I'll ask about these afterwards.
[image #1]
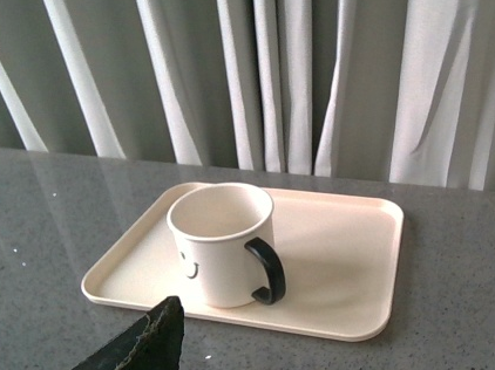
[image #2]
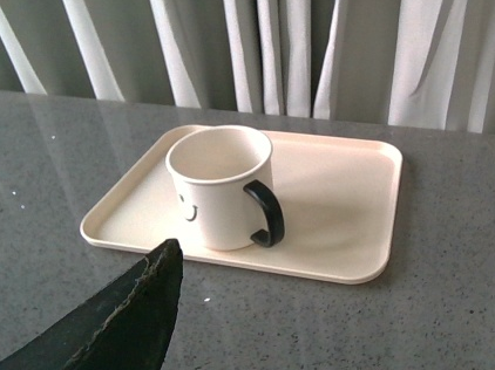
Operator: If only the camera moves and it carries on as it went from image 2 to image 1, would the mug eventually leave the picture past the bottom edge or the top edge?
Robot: the bottom edge
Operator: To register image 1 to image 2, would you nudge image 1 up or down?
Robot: up
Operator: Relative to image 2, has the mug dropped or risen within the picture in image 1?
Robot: dropped
